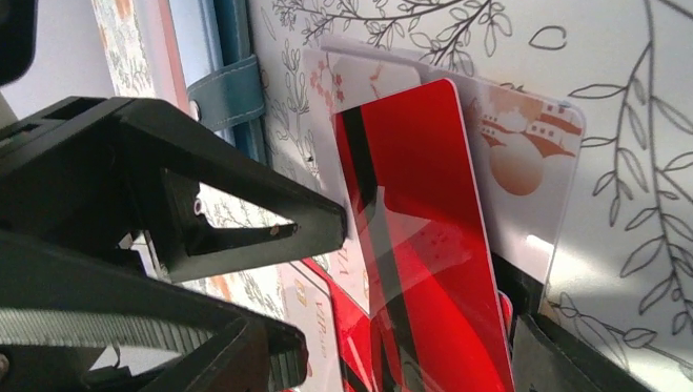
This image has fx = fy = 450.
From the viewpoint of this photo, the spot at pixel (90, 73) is 0.637m away.
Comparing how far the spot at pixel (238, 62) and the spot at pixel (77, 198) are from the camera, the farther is the spot at pixel (238, 62).
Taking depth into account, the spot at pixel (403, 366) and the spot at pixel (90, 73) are 0.655m apart.
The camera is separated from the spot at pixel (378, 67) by 0.113m.
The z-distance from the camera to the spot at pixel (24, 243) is 0.098m.
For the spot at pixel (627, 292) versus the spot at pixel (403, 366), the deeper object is the spot at pixel (403, 366).
